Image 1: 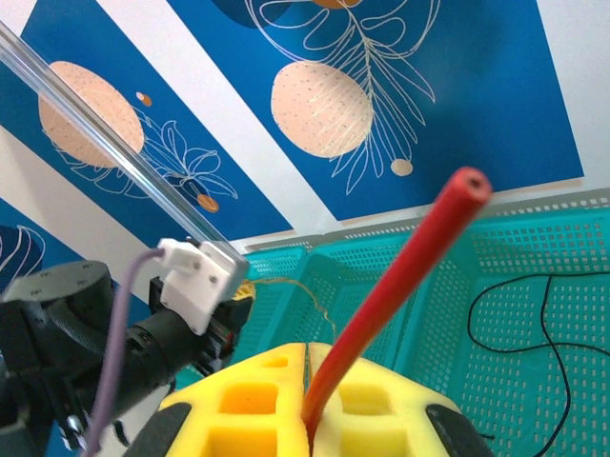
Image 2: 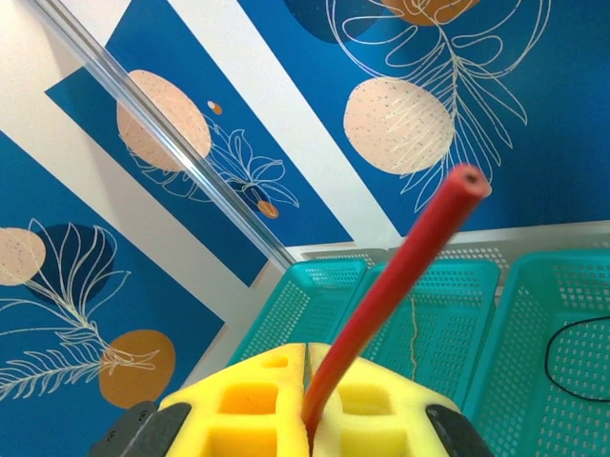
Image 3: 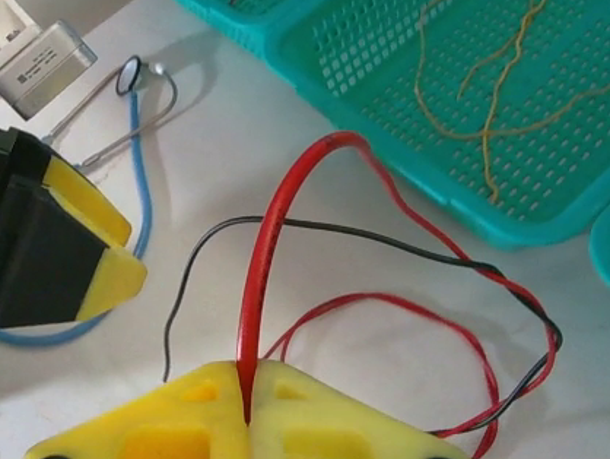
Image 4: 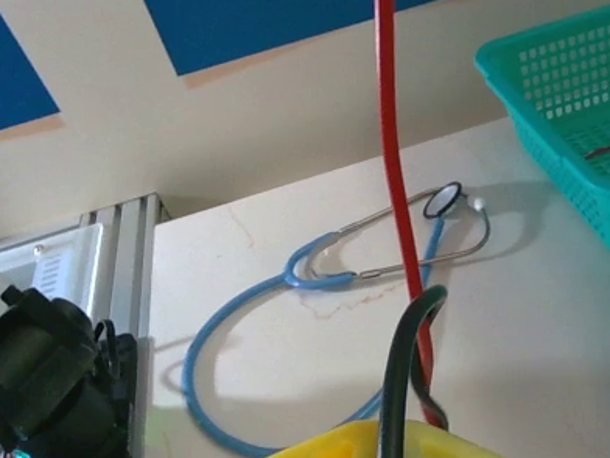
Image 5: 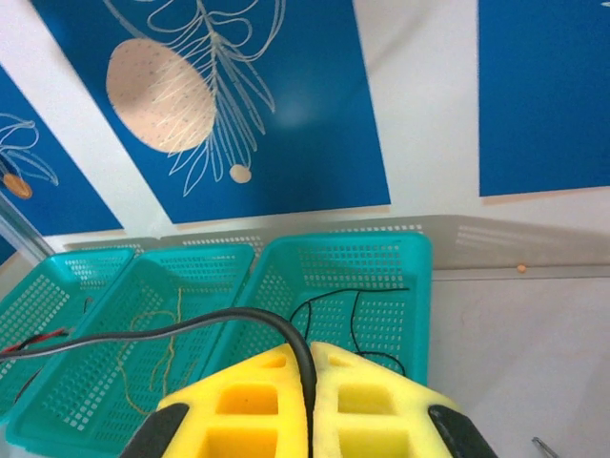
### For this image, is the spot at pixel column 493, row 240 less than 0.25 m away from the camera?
no

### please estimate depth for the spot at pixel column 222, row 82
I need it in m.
0.506 m

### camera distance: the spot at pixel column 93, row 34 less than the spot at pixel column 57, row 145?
yes

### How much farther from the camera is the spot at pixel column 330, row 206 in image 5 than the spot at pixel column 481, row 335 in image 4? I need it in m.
0.146 m

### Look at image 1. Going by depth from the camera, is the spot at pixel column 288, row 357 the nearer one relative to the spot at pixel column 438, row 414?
no

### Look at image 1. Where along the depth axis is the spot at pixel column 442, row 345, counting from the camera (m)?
0.543 m

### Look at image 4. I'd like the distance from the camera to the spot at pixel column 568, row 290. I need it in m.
0.467 m

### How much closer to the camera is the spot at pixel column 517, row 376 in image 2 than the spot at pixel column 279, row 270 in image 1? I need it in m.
0.410 m

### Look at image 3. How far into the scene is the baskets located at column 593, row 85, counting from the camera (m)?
0.491 m

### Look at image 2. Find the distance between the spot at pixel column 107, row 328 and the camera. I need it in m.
0.757 m

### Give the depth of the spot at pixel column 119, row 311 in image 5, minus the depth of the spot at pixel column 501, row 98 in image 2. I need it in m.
0.204 m

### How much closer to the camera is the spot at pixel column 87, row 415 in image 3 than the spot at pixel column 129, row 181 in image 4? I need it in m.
0.285 m

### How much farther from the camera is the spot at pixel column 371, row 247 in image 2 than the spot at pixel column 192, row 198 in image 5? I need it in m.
0.162 m

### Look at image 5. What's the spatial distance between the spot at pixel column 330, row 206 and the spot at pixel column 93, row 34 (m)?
0.411 m

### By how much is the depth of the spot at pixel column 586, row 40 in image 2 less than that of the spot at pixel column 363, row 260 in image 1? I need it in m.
0.364 m

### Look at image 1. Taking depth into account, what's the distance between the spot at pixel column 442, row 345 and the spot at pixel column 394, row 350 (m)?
0.086 m

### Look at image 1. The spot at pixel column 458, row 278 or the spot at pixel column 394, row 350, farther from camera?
the spot at pixel column 458, row 278

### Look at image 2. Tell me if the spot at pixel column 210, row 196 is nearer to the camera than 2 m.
yes

